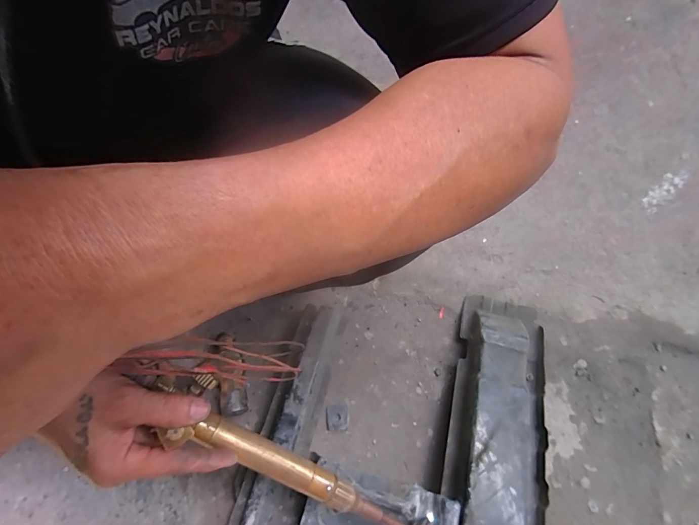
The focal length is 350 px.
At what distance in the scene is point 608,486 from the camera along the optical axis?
1.643 feet

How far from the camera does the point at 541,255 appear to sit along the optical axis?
0.595 metres

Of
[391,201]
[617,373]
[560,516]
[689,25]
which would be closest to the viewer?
[391,201]

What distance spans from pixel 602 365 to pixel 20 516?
0.868 metres

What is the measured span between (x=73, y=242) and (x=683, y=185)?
81.7cm

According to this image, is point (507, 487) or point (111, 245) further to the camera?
point (507, 487)

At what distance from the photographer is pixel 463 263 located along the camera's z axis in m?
0.599

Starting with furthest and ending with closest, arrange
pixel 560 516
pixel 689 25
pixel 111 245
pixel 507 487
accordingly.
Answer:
pixel 689 25
pixel 560 516
pixel 507 487
pixel 111 245

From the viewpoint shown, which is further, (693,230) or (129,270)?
(693,230)

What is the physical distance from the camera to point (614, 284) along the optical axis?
0.579 metres

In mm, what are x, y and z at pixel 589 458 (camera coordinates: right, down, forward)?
(350, 285, 515)

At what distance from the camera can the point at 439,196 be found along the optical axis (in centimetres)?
15.0

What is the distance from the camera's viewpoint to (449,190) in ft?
0.497

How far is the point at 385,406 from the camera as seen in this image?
53.7 centimetres

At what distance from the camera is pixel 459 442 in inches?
18.25

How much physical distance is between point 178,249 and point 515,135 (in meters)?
0.149

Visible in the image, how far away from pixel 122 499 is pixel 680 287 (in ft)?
2.960

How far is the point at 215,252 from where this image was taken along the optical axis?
0.348 ft

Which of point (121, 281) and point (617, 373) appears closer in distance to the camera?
point (121, 281)

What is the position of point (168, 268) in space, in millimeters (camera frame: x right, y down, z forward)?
(-50, 2, 99)

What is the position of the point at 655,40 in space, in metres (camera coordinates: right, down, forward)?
(0.542, -0.393, 0.625)

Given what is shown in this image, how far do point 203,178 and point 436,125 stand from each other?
0.320 feet
